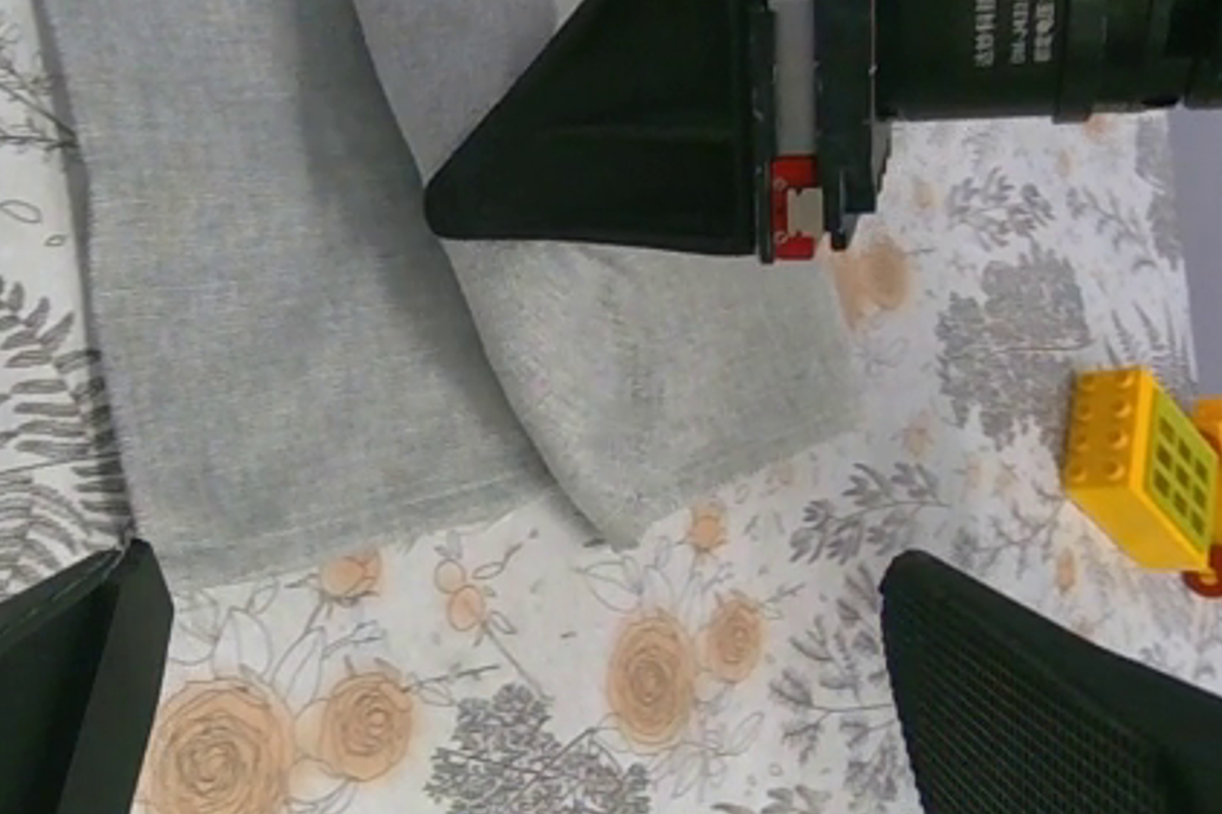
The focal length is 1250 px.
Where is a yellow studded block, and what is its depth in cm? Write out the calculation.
Location: (1136, 450)
Edge pixels: (1131, 555), (1149, 373)
Size in the image = √((1149 − 1131)² + (555 − 373)²) = 183 px
True size ≈ 9.1 cm
Distance from the camera = focal length × true size / size in the image = 1250 × 9.1 / 183 = 62.2 cm
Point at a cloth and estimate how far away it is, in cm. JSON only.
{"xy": [676, 372], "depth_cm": 39.2}
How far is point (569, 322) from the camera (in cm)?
35.1
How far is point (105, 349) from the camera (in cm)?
27.2
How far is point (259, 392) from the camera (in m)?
0.297
